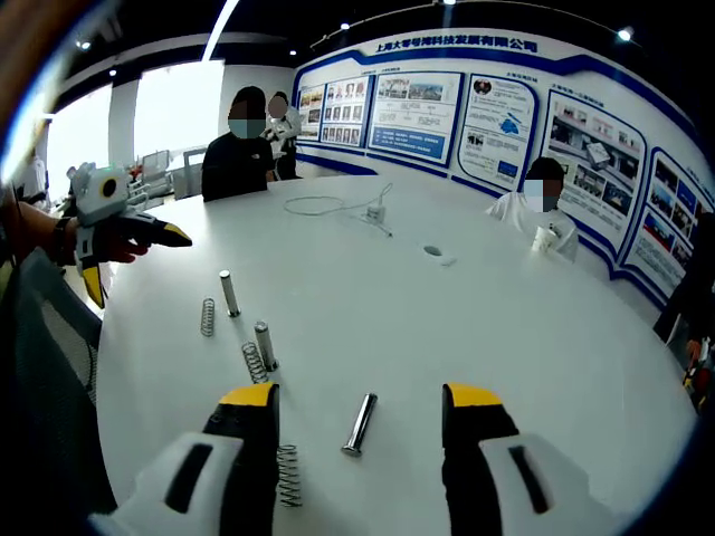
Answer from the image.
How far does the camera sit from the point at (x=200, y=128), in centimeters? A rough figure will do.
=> approx. 272 cm
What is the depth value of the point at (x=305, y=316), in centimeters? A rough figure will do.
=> approx. 27 cm
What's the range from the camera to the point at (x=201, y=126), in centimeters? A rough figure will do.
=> approx. 271 cm
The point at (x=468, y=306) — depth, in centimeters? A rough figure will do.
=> approx. 32 cm
